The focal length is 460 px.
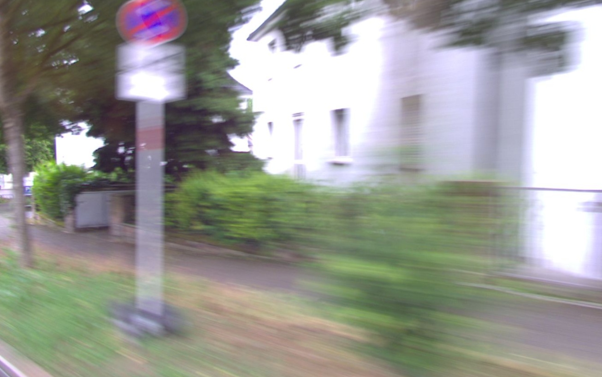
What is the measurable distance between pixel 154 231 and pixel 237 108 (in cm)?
335

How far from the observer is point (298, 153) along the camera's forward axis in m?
15.7

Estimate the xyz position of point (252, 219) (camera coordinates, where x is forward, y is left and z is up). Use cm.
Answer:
(849, 90, -56)

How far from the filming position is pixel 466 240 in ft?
19.4

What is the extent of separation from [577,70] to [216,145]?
7621 millimetres

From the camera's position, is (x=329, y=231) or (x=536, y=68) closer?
(x=536, y=68)

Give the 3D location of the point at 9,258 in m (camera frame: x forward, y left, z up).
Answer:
(8.32, 5.35, -1.25)

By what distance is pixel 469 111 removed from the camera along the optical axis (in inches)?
297

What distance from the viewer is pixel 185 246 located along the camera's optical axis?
9705 millimetres

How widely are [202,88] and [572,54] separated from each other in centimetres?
777

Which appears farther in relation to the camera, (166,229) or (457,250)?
(166,229)

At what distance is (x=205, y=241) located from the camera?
9236 millimetres

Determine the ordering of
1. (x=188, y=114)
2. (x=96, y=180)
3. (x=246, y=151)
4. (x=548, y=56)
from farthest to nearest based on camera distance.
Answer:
(x=96, y=180)
(x=246, y=151)
(x=188, y=114)
(x=548, y=56)

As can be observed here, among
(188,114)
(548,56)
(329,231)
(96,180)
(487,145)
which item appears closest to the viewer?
(548,56)

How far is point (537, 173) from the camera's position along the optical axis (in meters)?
6.35

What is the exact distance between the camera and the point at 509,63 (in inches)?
266

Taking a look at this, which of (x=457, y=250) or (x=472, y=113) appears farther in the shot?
(x=472, y=113)

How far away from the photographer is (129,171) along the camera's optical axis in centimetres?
1658

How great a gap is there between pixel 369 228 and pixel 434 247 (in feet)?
3.89

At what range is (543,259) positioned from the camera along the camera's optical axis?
21.0 feet

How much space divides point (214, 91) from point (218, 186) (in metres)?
2.59

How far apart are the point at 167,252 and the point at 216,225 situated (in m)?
1.15

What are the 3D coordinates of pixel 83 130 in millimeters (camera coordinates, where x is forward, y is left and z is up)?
(12879, 6190, 1594)
